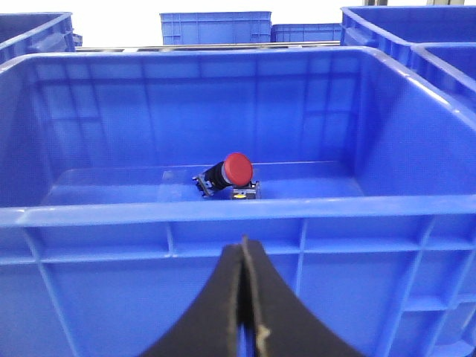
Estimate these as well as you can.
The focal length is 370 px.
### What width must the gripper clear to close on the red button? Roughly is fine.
My estimate is 3 centimeters.

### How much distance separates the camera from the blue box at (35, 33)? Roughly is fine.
The camera is 56 centimeters from the blue box at (35, 33).

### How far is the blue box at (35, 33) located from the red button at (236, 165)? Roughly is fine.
Roughly 40 centimeters in a straight line.

